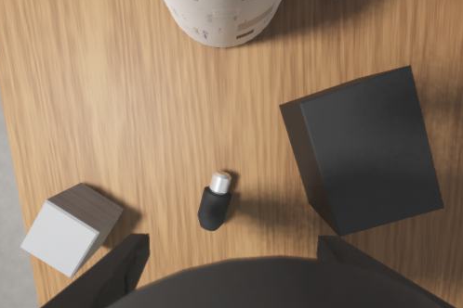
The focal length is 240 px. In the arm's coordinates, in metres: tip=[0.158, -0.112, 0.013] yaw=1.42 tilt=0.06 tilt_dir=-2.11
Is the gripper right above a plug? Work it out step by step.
Plug: pixel (215, 201)
Going straight down, the gripper lands at: (230, 199)
Offset right in the image: about -0.010 m
Offset up in the image: about 0.000 m
Image right, in the arm's axes = (cos(yaw), sin(yaw)) = (cos(1.42), sin(1.42)) = (0.150, 0.989)
Image up, in the arm's axes = (-sin(yaw), cos(yaw)) = (-0.989, 0.150)
Move = offset right * image right + offset up * image up = -0.010 * (0.150, 0.989) + 0.000 * (-0.989, 0.150) = (-0.002, -0.010) m
Target = tip + move = (0.158, -0.112) + (-0.002, -0.010) = (0.156, -0.122) m
Length of the move = sqrt((-0.002)^2 + (-0.010)^2) = 0.010 m
Lined up (within 0.02 m)? 0.010 < 0.02, so yes
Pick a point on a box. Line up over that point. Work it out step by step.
Box: pixel (363, 151)
Going straight down, the gripper lands at: (230, 199)
Offset right in the image: about 0.066 m
Offset up in the image: about 0.041 m
Image right, in the arm's axes = (cos(yaw), sin(yaw)) = (cos(1.42), sin(1.42)) = (0.150, 0.989)
Image up, in the arm's axes = (-sin(yaw), cos(yaw)) = (-0.989, 0.150)
Move = offset right * image right + offset up * image up = 0.066 * (0.150, 0.989) + 0.041 * (-0.989, 0.150) = (-0.031, 0.071) m
Target = tip + move = (0.158, -0.112) + (-0.031, 0.071) = (0.127, -0.041) m
Length of the move = sqrt((-0.031)^2 + 0.071^2) = 0.077 m
Lined up already (within 0.02 m)? 0.077 >= 0.02, so no
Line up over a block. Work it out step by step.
Block: pixel (72, 228)
Going straight down, the gripper lands at: (230, 199)
Offset right in the image: about -0.097 m
Offset up in the image: about -0.013 m
Image right, in the arm's axes = (cos(yaw), sin(yaw)) = (cos(1.42), sin(1.42)) = (0.150, 0.989)
Image up, in the arm's axes = (-sin(yaw), cos(yaw)) = (-0.989, 0.150)
Move = offset right * image right + offset up * image up = -0.097 * (0.150, 0.989) + (-0.013) * (-0.989, 0.150) = (-0.002, -0.098) m
Target = tip + move = (0.158, -0.112) + (-0.002, -0.098) = (0.156, -0.210) m
Length of the move = sqrt((-0.002)^2 + (-0.098)^2) = 0.098 m
Lined up already (within 0.02 m)? 0.098 >= 0.02, so no
